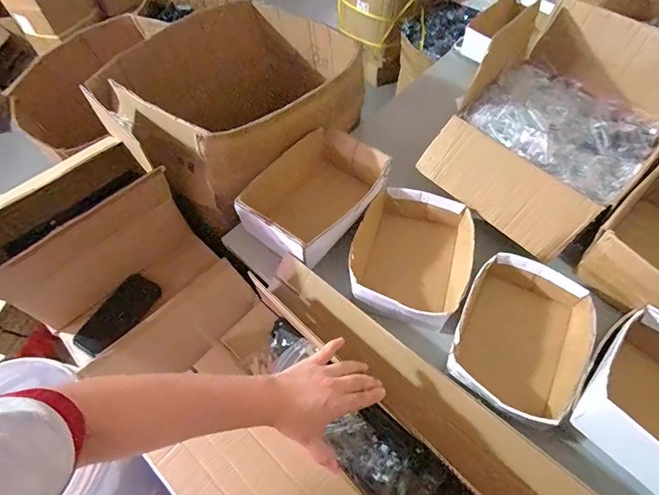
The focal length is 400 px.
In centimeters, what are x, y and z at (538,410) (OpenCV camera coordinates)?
(30.4, 23.7, 57.5)

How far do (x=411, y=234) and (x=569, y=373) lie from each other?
13.27 inches

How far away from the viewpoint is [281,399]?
0.46 meters

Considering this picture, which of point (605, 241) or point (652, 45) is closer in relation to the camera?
point (605, 241)

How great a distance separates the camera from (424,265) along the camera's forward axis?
28.70 inches

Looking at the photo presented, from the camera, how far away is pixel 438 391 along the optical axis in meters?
0.58

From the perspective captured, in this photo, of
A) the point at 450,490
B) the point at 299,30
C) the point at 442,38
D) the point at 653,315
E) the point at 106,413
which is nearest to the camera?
the point at 106,413

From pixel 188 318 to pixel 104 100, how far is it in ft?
1.85

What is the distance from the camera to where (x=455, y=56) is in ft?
3.37

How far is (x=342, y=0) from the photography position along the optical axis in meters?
1.90

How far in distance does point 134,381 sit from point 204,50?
0.88m

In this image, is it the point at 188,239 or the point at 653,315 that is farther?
the point at 188,239

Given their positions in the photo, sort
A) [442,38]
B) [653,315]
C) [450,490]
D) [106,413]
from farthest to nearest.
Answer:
1. [442,38]
2. [653,315]
3. [450,490]
4. [106,413]

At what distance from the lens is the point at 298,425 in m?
0.46

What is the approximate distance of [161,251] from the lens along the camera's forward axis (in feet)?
2.64

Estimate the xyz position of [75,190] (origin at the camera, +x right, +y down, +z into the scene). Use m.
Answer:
(-0.453, -0.103, 0.706)

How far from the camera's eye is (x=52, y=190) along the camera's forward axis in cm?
70.3

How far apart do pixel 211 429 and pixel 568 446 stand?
19.12 inches

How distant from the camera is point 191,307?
2.337 feet

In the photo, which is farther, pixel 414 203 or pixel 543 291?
pixel 414 203

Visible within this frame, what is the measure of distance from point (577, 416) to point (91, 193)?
0.84 m

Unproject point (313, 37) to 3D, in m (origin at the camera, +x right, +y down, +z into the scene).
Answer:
(-0.039, -0.501, 0.944)

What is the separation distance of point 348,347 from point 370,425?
0.419ft
